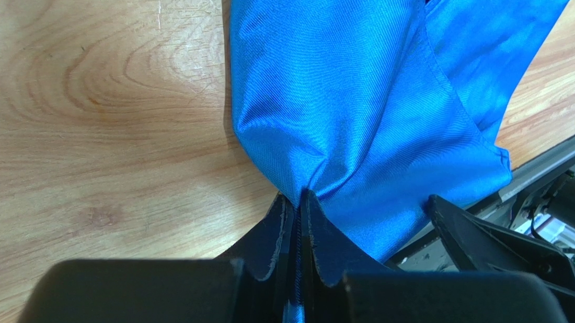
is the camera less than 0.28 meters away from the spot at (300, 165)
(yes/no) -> Yes
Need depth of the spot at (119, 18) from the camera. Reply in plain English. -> It's about 0.094 meters away.
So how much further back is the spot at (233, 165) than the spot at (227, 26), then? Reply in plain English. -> It's 0.032 meters deeper.
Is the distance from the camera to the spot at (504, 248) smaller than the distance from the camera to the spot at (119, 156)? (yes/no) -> No
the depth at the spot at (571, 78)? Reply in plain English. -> The camera is 0.311 meters from the spot at (571, 78).
